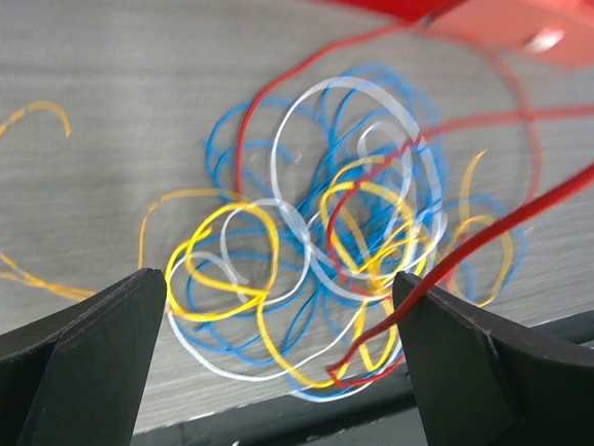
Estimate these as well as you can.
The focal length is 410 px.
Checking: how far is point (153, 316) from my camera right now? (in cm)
13.6 centimetres
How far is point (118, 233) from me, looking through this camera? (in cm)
24.4 centimetres
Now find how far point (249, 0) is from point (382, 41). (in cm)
10.8 centimetres
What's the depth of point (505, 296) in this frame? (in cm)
38.3 centimetres
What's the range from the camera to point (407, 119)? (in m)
0.328 metres
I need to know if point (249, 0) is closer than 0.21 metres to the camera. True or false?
False
